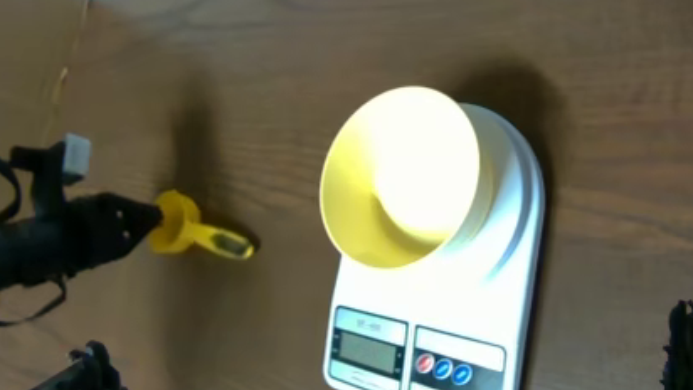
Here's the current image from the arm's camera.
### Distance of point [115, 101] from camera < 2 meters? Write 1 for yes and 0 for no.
1

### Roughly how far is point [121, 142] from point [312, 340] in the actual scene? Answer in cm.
45.0 centimeters.

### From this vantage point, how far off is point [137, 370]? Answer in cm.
60.4 centimeters.

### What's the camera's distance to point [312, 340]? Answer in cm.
46.0 centimeters.

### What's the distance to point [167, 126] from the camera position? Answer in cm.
69.3 centimeters.

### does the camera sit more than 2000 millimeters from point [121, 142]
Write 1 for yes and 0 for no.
0

